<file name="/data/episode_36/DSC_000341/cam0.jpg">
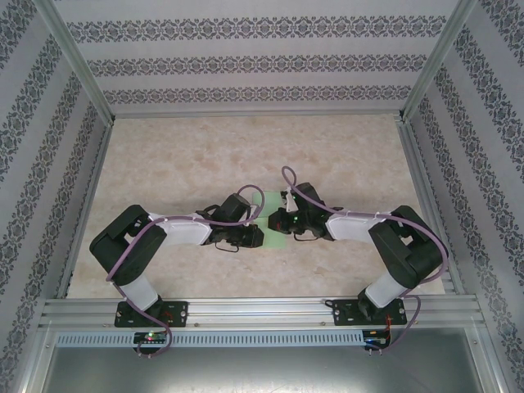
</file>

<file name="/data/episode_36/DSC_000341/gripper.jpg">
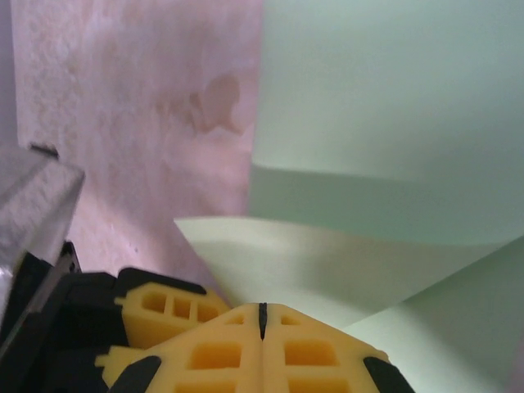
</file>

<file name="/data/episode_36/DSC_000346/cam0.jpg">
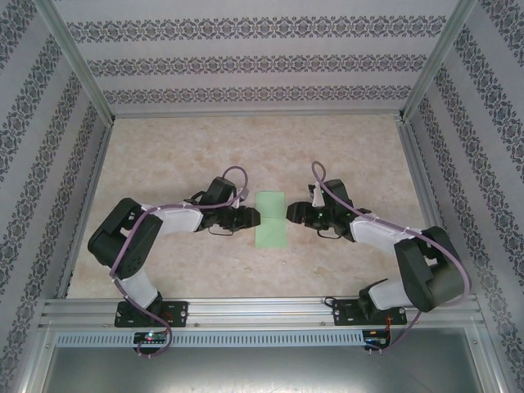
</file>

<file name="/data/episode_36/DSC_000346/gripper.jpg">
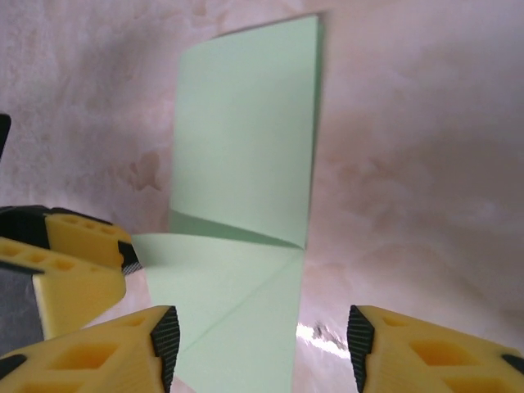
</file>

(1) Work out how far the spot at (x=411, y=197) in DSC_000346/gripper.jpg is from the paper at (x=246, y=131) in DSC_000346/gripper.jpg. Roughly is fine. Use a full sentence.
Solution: In the real scene, the spot at (x=411, y=197) in DSC_000346/gripper.jpg and the paper at (x=246, y=131) in DSC_000346/gripper.jpg are separated by 87 mm, point to point.
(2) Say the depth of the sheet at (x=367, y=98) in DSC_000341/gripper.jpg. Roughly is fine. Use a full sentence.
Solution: The sheet at (x=367, y=98) in DSC_000341/gripper.jpg appears at a camera distance of 101 mm.
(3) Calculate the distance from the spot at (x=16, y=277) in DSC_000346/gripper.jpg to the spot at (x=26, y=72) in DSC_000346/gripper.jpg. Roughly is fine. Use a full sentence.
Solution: The spot at (x=16, y=277) in DSC_000346/gripper.jpg and the spot at (x=26, y=72) in DSC_000346/gripper.jpg sit about 411 mm from each other.
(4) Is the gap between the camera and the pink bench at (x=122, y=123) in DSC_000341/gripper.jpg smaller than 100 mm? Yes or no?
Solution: No.
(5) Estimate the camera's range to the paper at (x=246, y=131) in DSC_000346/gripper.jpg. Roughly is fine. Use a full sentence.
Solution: The distance from the camera to the paper at (x=246, y=131) in DSC_000346/gripper.jpg is 165 mm.
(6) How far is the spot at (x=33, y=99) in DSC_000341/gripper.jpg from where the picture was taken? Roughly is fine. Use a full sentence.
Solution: Judging by eye, the spot at (x=33, y=99) in DSC_000341/gripper.jpg is 418 mm from the camera.
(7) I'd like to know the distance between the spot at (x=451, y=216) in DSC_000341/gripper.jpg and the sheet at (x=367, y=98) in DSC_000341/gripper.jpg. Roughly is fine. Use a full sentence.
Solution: Measured point to point, the spot at (x=451, y=216) in DSC_000341/gripper.jpg and the sheet at (x=367, y=98) in DSC_000341/gripper.jpg are 43 mm apart.
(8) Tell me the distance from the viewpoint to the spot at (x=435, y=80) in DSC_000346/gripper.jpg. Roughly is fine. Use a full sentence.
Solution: Seen from the camera, the spot at (x=435, y=80) in DSC_000346/gripper.jpg lies at a depth of 108 mm.
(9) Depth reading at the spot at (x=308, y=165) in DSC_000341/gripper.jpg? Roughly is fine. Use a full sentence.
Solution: The spot at (x=308, y=165) in DSC_000341/gripper.jpg sits 119 mm from the camera.
